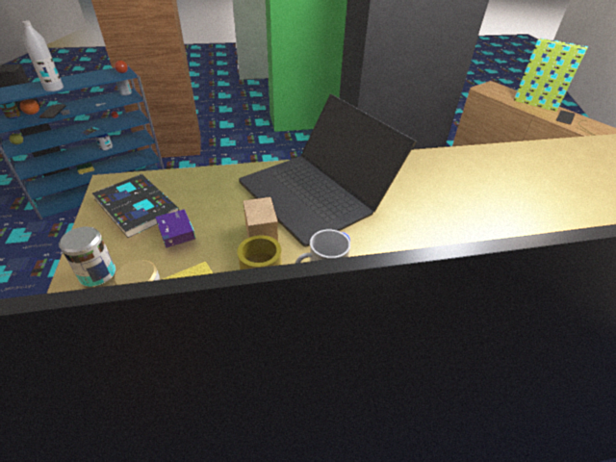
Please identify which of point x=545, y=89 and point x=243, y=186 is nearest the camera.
Point x=243, y=186, I think.

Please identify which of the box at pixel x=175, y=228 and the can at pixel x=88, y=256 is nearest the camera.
The can, I think.

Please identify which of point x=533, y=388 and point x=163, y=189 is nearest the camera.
Point x=533, y=388, I think.

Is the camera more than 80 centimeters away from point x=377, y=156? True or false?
True

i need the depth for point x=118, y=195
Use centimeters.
101.1 centimeters, roughly.

